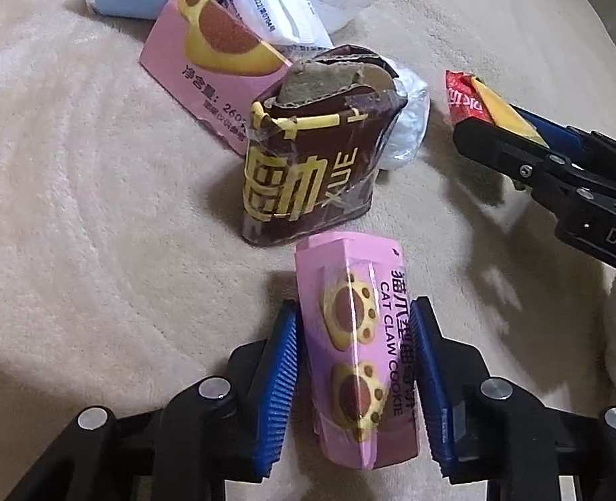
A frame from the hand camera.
[request] How far would I have to move to get from the torn brown carton @ <313, 158> to the surface at <397, 48> in a straight line in inches?
[reply] 5.7 inches
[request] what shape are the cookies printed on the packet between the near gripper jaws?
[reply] cat paws
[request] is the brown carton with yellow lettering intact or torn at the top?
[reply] It's torn open at the top.
[request] Range to the torn brown carton @ <313, 158> in inches?
[reply] 4.5 inches
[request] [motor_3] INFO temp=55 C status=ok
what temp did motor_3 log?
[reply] 55 C
[request] Tell me how far into the scene the surface at <565, 85> sits, measured from the camera. Use inches.
[reply] 13.0 inches
[request] Tell me the distance from the viewpoint to the surface at <116, 342>. Use inches.
[reply] 4.1 inches
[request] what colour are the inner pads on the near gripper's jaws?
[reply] blue
